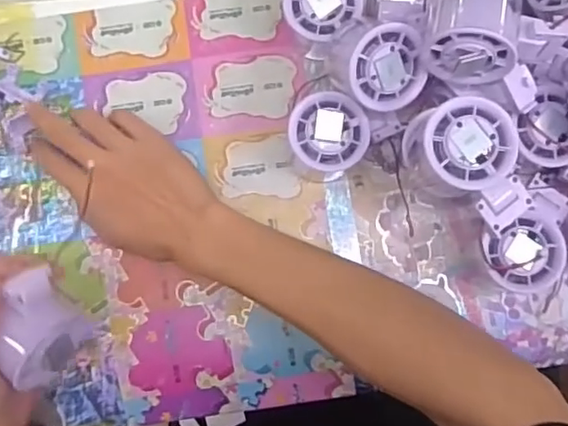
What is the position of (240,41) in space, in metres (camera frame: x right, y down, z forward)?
(-0.036, -0.142, 0.485)

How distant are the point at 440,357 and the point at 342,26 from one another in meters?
0.247

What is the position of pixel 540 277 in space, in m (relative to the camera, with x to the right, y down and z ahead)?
(0.180, 0.045, 0.411)

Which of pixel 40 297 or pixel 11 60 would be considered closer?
pixel 40 297

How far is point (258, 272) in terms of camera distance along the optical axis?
1.241ft

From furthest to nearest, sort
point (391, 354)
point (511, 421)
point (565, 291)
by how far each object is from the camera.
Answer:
1. point (565, 291)
2. point (391, 354)
3. point (511, 421)

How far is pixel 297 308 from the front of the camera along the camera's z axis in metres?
0.365

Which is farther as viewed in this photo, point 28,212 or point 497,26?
point 28,212

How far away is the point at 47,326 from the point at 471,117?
29.0cm

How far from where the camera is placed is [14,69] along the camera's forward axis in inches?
18.95

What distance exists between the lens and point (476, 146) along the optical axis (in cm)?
36.6

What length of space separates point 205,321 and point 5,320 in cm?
15.2

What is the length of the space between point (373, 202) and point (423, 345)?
16.2 cm

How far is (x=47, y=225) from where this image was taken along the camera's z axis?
0.479 m

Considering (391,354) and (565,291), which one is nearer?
(391,354)

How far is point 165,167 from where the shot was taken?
43.4cm

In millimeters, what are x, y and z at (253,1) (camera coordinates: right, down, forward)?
(-25, -175, 485)

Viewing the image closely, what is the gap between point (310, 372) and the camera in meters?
0.463

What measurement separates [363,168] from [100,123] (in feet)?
0.677

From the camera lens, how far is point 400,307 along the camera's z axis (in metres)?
0.344

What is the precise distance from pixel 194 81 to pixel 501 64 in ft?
0.781

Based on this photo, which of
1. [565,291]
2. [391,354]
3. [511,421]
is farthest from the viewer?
[565,291]

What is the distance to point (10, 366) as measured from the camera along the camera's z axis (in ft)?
1.161
